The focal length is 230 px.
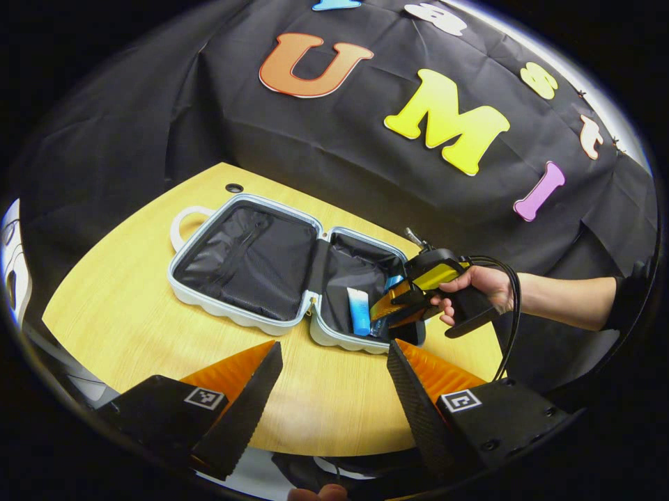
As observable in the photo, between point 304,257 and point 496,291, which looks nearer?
point 496,291

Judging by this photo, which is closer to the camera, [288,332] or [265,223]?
[288,332]

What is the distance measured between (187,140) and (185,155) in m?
0.06

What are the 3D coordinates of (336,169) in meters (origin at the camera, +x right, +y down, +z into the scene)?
(0.006, -0.276, 0.621)

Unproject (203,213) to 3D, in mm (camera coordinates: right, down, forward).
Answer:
(-266, -86, 384)

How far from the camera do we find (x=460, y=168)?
1.801ft

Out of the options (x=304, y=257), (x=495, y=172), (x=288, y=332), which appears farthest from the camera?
(x=495, y=172)

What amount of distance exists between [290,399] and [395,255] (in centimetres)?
44.4

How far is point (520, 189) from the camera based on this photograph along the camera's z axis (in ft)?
1.76

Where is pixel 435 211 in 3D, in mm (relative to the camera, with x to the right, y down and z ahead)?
(334, -147, 670)

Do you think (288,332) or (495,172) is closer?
(288,332)

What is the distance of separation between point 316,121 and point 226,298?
555 millimetres

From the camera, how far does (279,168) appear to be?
2.085 ft

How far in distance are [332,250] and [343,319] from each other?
196mm

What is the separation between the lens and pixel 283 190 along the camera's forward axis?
658 mm

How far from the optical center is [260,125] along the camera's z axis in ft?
1.75

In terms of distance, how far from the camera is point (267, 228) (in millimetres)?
442

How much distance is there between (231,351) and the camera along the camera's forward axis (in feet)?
0.87

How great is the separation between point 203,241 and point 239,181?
346 millimetres

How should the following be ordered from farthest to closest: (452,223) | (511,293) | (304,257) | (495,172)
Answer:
(452,223)
(495,172)
(304,257)
(511,293)

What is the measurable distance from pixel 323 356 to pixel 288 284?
149 mm

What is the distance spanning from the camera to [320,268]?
386 millimetres

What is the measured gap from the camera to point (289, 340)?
1.048 feet
